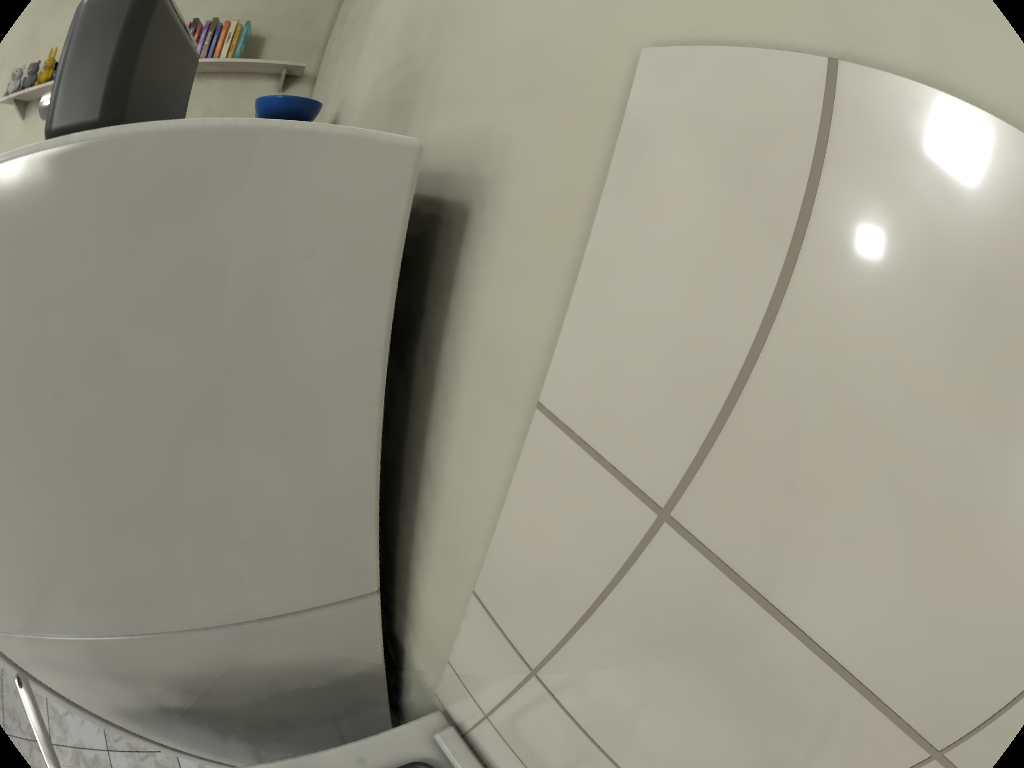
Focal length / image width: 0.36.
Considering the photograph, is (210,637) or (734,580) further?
(210,637)

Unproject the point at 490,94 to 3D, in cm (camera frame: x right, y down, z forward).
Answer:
(-1.2, -16.6, 16.8)

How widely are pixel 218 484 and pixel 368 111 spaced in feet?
1.52

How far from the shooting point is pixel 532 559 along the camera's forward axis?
0.543 ft

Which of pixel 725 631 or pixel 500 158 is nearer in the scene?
pixel 725 631

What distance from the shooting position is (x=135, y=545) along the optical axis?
135 mm

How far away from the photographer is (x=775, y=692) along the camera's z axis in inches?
2.69

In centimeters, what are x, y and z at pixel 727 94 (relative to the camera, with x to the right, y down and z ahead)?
(6.3, -8.4, 7.2)

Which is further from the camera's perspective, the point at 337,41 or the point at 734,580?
the point at 337,41

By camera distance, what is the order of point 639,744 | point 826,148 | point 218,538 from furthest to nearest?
point 218,538, point 639,744, point 826,148

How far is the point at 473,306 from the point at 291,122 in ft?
0.43

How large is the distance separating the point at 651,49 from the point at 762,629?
0.19 m

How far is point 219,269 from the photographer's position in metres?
0.12

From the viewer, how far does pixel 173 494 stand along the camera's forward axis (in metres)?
0.15

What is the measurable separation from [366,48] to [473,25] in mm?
468

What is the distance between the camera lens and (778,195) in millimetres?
69

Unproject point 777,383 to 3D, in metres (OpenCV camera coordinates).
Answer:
(0.068, 0.000, 0.078)

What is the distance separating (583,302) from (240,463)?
0.20 m

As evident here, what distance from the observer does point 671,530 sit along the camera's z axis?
0.347 ft

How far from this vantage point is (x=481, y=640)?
221mm

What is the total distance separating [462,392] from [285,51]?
215.4cm

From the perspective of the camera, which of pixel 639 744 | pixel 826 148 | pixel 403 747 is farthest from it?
pixel 403 747

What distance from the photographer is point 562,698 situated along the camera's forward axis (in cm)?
15.5
